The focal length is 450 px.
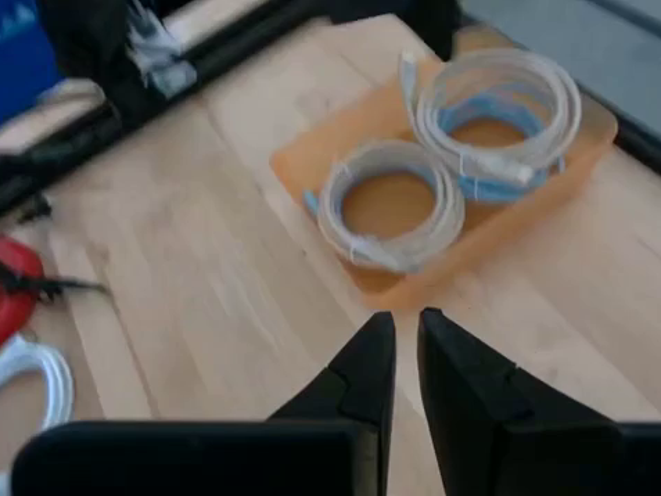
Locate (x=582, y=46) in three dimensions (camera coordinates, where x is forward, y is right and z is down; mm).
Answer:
(1598, 933, -746)

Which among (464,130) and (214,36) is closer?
(464,130)

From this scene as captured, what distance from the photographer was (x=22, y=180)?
59.6cm

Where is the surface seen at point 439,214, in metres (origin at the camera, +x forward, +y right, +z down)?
(0.367, 0.091, -0.028)

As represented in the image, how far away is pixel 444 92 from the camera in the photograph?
0.430 metres

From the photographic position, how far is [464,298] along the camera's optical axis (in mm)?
384

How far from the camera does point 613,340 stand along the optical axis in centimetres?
33.5

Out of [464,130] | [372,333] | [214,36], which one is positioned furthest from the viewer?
[214,36]

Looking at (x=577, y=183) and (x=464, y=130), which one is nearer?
(x=577, y=183)

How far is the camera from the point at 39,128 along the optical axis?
0.664 metres

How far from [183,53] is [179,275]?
34.1cm

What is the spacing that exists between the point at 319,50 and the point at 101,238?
0.359m

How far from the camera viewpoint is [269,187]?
50.5 centimetres

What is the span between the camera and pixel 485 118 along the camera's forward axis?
0.456 m

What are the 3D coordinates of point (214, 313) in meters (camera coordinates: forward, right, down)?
(0.446, -0.113, 0.064)

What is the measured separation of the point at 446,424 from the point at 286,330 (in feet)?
1.131

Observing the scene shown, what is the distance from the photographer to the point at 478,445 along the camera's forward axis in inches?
2.54

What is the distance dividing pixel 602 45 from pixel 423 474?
1.799 meters

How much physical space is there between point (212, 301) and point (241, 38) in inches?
15.23

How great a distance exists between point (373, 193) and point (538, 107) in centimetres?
17.3

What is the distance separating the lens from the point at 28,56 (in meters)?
2.015

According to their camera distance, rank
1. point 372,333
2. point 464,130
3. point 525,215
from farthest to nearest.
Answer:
point 464,130
point 525,215
point 372,333

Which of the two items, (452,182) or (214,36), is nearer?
(452,182)
